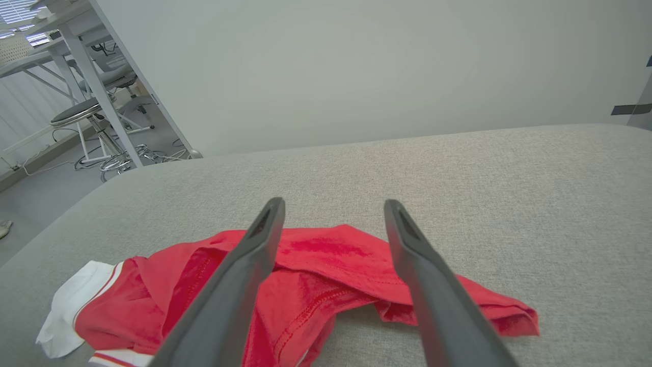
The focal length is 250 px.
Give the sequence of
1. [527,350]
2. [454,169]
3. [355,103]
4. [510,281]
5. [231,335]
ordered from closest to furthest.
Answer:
[231,335]
[527,350]
[510,281]
[454,169]
[355,103]

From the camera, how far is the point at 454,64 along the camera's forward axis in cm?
49.1

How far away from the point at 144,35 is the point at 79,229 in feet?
1.700

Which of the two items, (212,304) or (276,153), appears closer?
(212,304)

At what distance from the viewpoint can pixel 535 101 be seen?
493 mm

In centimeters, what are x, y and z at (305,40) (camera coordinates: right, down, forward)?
(-4.1, -30.8, 53.9)

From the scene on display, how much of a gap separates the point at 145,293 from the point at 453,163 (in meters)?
0.395

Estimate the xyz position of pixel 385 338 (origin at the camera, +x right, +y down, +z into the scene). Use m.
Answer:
(0.048, 0.121, 0.193)

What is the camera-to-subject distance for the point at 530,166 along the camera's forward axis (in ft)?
0.978

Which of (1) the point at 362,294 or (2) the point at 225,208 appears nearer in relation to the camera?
(1) the point at 362,294

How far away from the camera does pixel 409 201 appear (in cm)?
29.4

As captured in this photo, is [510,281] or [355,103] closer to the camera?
[510,281]

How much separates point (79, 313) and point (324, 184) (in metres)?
0.308

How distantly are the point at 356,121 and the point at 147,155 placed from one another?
5.321ft

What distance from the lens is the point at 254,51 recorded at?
23.13 inches

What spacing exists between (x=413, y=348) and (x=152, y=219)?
0.415 meters

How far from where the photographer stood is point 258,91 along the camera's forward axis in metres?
0.659

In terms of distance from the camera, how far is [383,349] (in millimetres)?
188

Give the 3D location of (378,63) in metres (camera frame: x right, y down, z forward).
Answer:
(0.115, -0.252, 0.530)

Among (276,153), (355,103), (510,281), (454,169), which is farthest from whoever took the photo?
(355,103)

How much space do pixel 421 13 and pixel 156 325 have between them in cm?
59.7

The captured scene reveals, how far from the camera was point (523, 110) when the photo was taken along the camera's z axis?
1.673 feet

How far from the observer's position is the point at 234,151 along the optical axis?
33.33 inches
